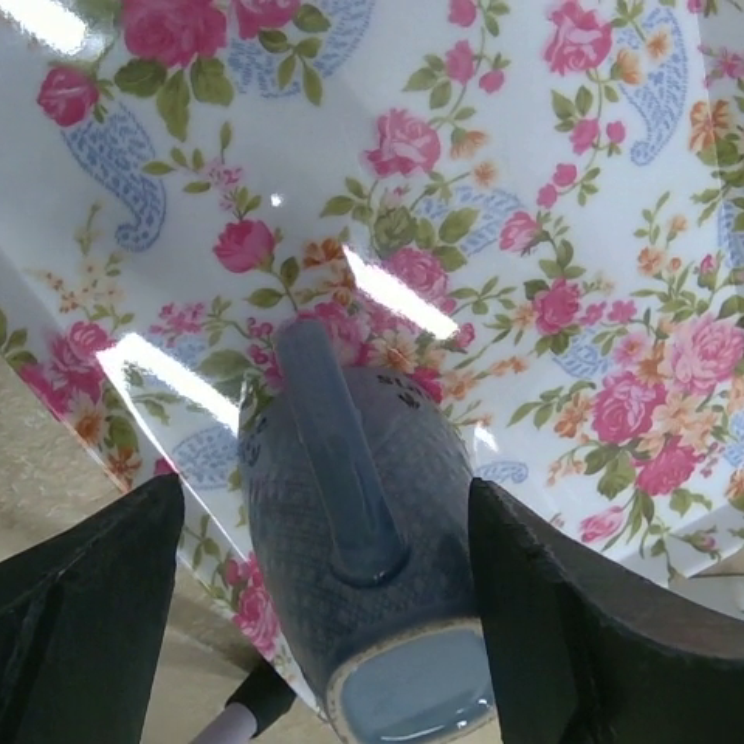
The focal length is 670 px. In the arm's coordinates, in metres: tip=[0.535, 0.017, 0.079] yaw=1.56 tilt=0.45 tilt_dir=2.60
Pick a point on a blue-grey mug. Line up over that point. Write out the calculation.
Blue-grey mug: pixel (357, 560)
Going straight down, the gripper lands at: (324, 486)
Error right in the picture ≈ 0.003 m
Error up in the picture ≈ -0.008 m
Picture right, in the arm's axes = (cos(yaw), sin(yaw)) = (cos(1.56), sin(1.56)) = (0.011, 1.000)
Picture up, in the arm's axes = (-sin(yaw), cos(yaw)) = (-1.000, 0.011)
Move = error right * picture right + error up * picture up = 0.003 * (0.011, 1.000) + (-0.008) * (-1.000, 0.011) = (0.008, 0.003) m
Target = tip + move = (0.535, 0.017) + (0.008, 0.003) = (0.543, 0.020) m
Distance to move = sqrt(0.008^2 + 0.003^2) = 0.009 m
Lined up before the move (within 0.02 m)? 0.009 < 0.02, so yes
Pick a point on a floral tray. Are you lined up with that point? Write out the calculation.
Floral tray: pixel (640, 233)
Going straight down, the gripper lands at: (324, 486)
Error right in the picture ≈ 0.112 m
Error up in the picture ≈ 0.037 m
Picture right, in the arm's axes = (cos(yaw), sin(yaw)) = (cos(1.56), sin(1.56)) = (0.011, 1.000)
Picture up, in the arm's axes = (-sin(yaw), cos(yaw)) = (-1.000, 0.011)
Move = error right * picture right + error up * picture up = 0.112 * (0.011, 1.000) + 0.037 * (-1.000, 0.011) = (-0.036, 0.112) m
Target = tip + move = (0.535, 0.017) + (-0.036, 0.112) = (0.499, 0.129) m
Distance to move = sqrt((-0.036)^2 + 0.112^2) = 0.118 m
Lined up (within 0.02 m)? 0.118 >= 0.02, so no
